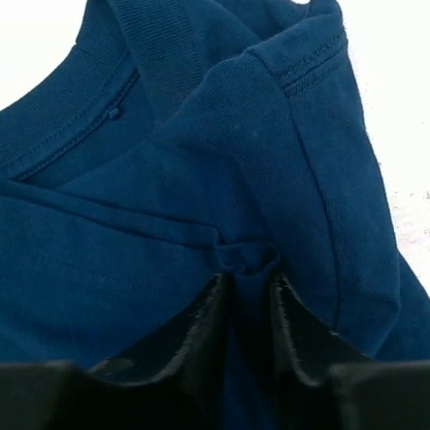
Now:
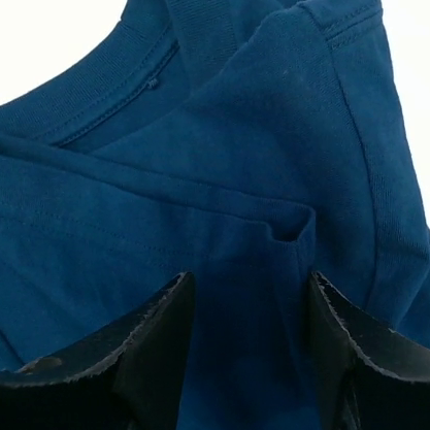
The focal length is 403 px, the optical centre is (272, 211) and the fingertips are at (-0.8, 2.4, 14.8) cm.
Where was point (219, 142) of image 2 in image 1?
[185, 181]
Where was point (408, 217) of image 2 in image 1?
[373, 267]
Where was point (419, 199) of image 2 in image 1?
[392, 245]
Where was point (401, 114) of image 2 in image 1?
[373, 156]
